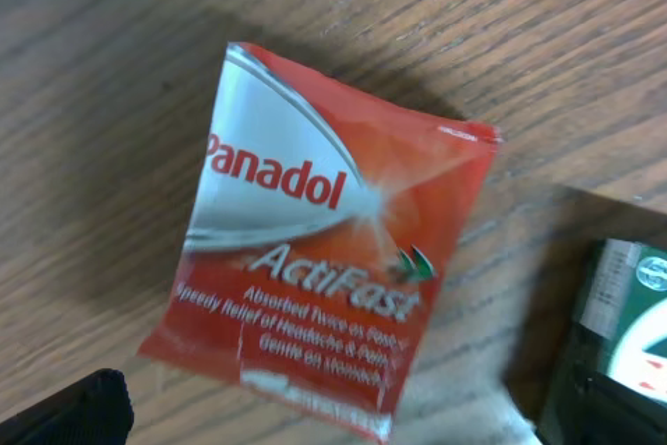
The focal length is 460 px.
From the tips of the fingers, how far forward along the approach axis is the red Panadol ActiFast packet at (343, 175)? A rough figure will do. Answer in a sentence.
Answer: The approach-axis offset between the TCP and the red Panadol ActiFast packet at (343, 175) is 3 cm.
